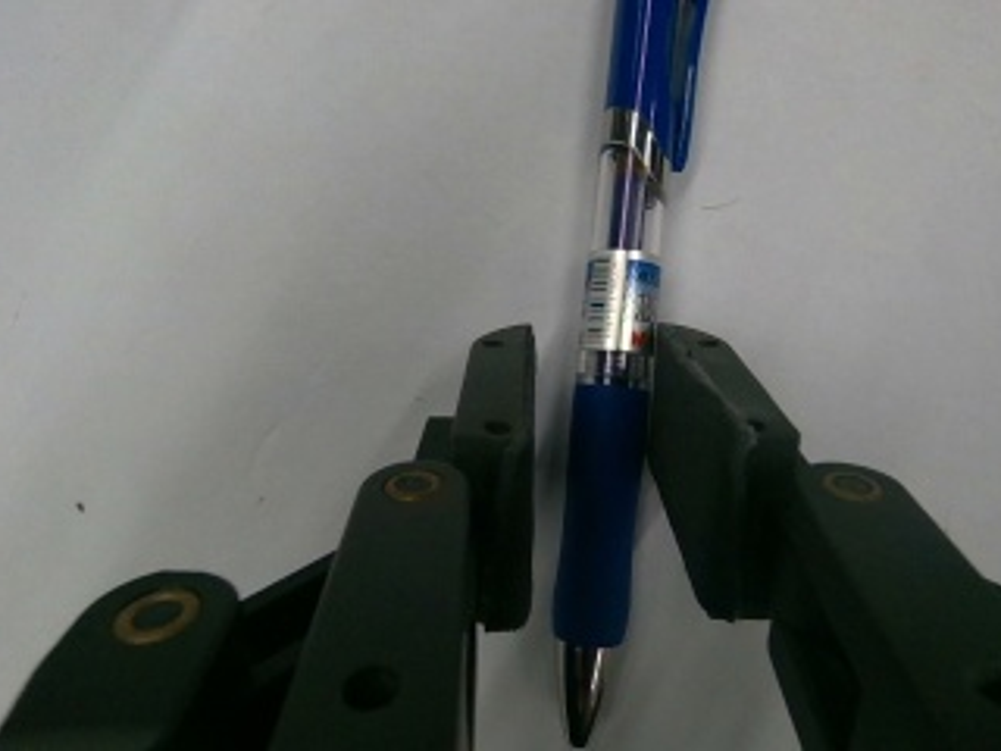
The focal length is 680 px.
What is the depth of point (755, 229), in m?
0.12
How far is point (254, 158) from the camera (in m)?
0.12
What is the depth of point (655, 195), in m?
0.10
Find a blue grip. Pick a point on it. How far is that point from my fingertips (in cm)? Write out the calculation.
Where the fingertips would meet: at (609, 414), depth: about 11.2 cm
Blue grip: at (608, 414), depth: about 9.6 cm
Ahead = object depth - fingertip depth = 9.6 - 11.2 = -1.6 cm
Right of the fingertips: about -0.2 cm
Down from the fingertips: about -0.1 cm
Total distance = sqrt(ahead^2 + right^2 + down^2) = sqrt((-1.6)^2 + (-0.2)^2 + (-0.1)^2) = 1.6 cm
